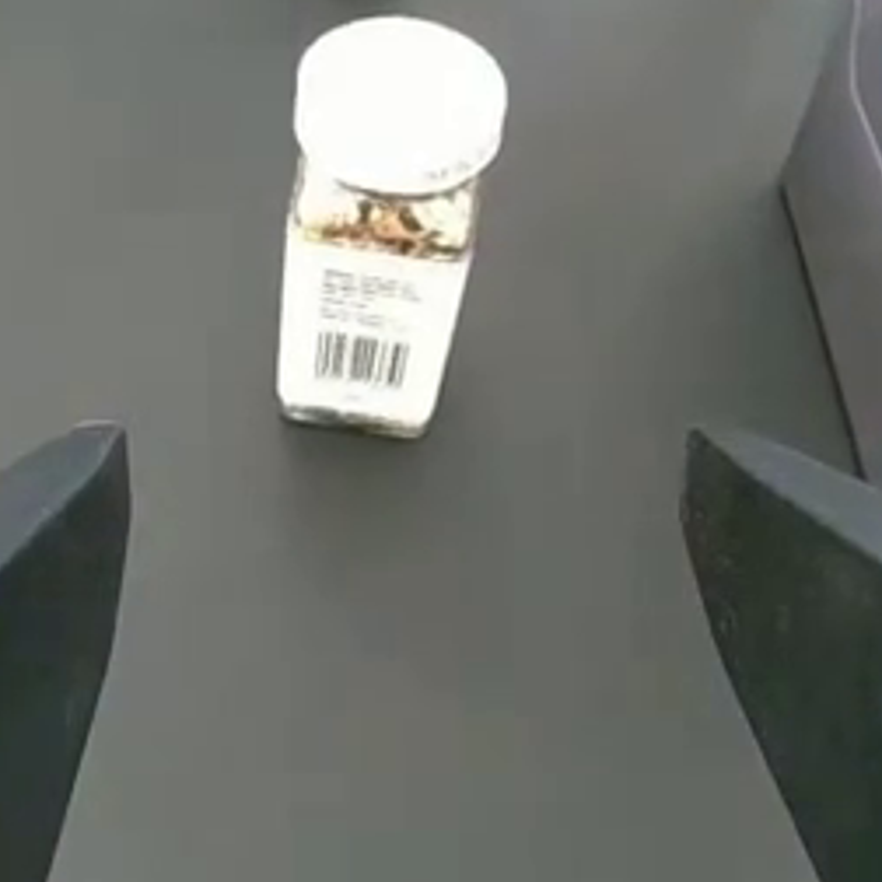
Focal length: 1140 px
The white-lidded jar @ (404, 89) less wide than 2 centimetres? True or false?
false
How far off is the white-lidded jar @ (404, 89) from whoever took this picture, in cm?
24.4 centimetres
